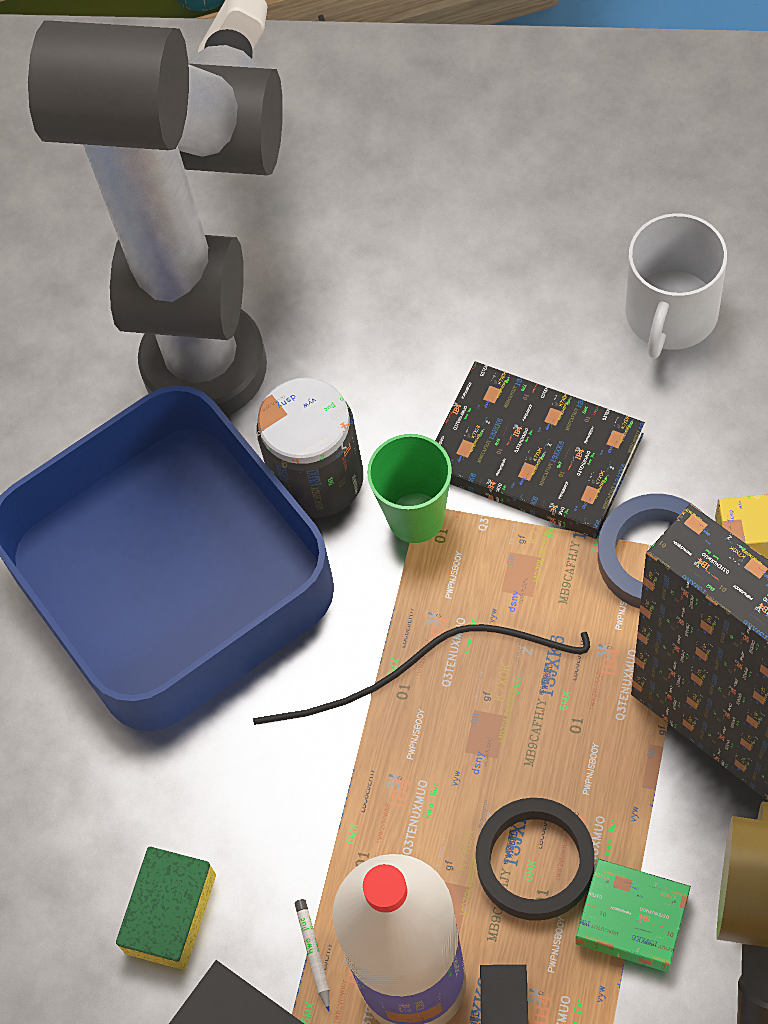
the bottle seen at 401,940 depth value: 1.35 m
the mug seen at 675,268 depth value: 1.87 m
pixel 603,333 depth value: 1.86 m
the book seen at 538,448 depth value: 1.78 m
